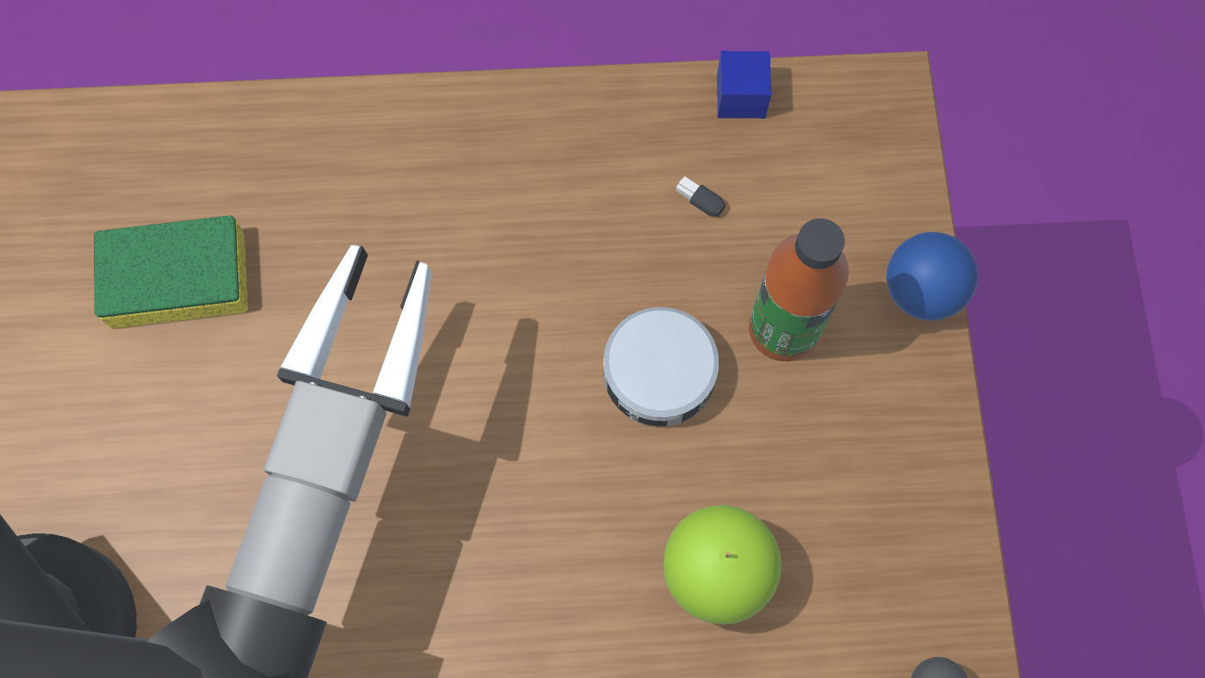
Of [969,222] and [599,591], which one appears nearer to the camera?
[599,591]

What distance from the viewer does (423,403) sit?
971 millimetres

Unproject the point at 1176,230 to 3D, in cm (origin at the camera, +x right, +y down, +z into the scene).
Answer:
(77.9, -14.8, 175.5)

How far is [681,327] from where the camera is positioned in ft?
3.13

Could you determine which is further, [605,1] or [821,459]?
[605,1]

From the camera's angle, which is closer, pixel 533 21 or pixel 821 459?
pixel 821 459

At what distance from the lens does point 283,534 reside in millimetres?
782

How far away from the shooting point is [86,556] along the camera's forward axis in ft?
2.95

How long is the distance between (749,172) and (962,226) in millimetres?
814

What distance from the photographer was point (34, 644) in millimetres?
683

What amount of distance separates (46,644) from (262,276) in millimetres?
381

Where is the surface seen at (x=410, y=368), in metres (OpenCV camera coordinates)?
(-0.123, 0.019, 0.830)

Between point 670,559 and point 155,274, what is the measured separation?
44.0 cm

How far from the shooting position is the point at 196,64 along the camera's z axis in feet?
6.01

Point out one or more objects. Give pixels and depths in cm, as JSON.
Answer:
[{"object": "bottle", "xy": [800, 291], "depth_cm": 85.7}, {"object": "sponge", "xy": [169, 272], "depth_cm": 97.0}]

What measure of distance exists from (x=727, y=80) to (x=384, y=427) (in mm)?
378

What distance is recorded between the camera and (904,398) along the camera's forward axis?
97.4 cm

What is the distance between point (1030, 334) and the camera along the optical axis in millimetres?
1707
